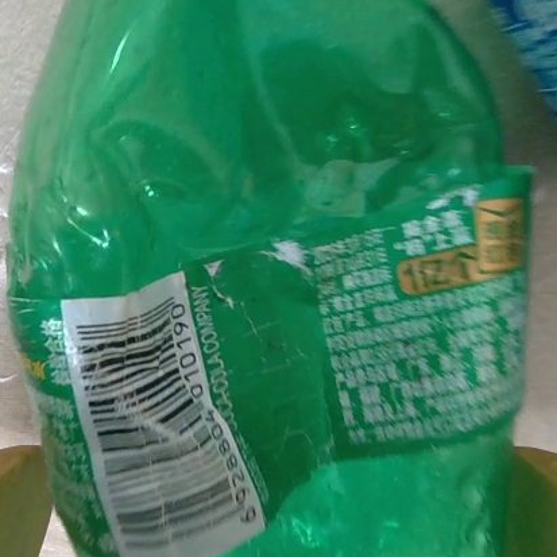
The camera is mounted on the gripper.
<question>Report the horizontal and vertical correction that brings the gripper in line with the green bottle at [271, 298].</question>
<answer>left 0.0 centimetres and up 4.1 centimetres</answer>
